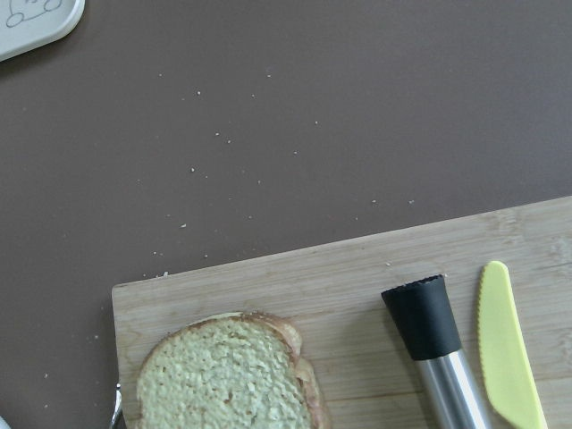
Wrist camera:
**Let me check the distance from pixel (148,275) to pixel (170,250). Give it in centimeters.**
Approximately 2.4 centimetres.

**Which is closer to the camera if you compare pixel (307,256) and pixel (227,31)?**
Pixel (307,256) is closer.

**Compute the depth of pixel (315,299) in camera coordinates. Give it in centimeters.**
It's about 24.3 centimetres away.

**What is the true 3D distance from pixel (227,31) to pixel (315,299)? Give it in centimeters.**
They're about 20.6 centimetres apart.

**From the viewpoint of this shot, is pixel (148,275) under 60 centimetres away?**
yep

